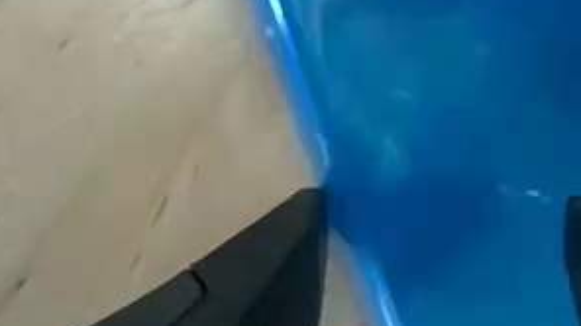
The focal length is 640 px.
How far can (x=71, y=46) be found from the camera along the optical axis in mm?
97

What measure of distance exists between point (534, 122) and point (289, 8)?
5.3 cm

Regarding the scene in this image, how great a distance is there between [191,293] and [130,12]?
47 mm

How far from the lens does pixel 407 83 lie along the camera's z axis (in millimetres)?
110

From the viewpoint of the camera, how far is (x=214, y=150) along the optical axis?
0.105m

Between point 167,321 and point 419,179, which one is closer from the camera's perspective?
point 167,321

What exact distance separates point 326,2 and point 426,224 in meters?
0.044

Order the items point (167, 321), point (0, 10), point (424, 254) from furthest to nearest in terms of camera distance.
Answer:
point (424, 254) → point (0, 10) → point (167, 321)

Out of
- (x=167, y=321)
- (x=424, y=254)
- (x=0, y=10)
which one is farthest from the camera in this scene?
(x=424, y=254)

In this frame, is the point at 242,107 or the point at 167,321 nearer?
the point at 167,321

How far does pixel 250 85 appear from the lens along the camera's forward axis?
0.347ft

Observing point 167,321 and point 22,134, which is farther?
point 22,134

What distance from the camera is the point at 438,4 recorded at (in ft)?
0.361

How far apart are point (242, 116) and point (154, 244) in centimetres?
2.4

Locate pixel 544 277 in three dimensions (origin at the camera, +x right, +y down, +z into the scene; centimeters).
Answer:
(5.1, 2.3, 12.2)

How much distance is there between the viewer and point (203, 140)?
0.343 feet

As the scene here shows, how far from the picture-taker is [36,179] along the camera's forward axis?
0.097m

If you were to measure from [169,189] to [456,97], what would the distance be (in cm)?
5.2

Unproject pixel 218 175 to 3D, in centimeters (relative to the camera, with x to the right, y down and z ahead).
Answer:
(-1.1, 0.2, 10.6)

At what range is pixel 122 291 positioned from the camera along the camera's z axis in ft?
0.339

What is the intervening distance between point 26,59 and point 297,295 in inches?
1.98

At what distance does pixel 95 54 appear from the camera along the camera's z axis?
0.098 meters

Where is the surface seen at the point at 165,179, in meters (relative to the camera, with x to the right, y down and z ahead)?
(-0.019, 0.002, 0.103)
